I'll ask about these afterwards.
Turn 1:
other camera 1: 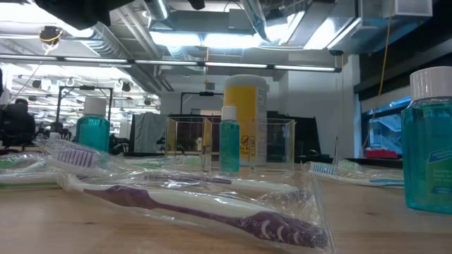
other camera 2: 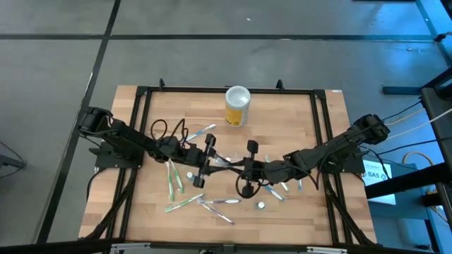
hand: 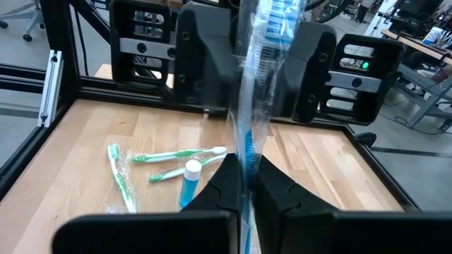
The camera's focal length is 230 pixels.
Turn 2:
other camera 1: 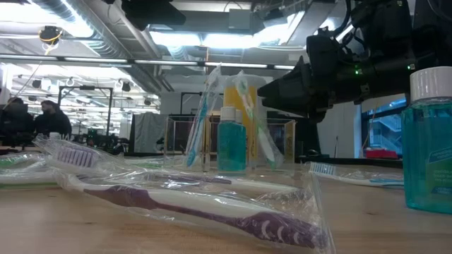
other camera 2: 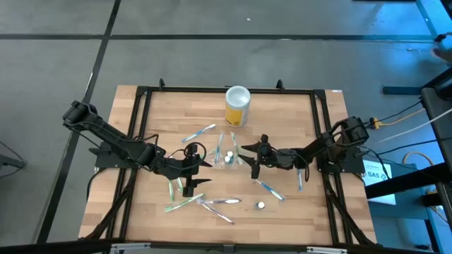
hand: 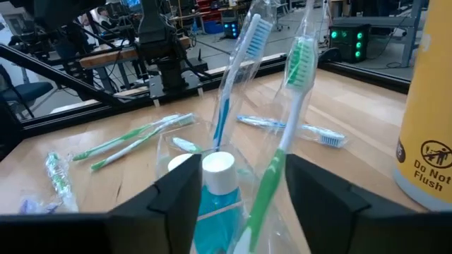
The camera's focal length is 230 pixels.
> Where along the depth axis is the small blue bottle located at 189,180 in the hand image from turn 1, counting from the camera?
0.328 m
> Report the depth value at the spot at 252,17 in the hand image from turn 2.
0.162 m
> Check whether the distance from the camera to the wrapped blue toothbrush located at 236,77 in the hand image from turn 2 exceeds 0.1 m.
yes
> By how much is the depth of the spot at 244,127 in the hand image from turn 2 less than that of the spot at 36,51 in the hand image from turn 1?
1.777 m
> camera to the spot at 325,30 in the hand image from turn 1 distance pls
0.127 m
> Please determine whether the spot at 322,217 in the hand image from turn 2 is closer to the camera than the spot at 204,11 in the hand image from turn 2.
yes
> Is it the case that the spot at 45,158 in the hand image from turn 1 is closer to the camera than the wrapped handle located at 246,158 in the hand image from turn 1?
no
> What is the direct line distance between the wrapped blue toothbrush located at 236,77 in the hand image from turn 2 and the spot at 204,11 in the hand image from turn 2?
6.117 m
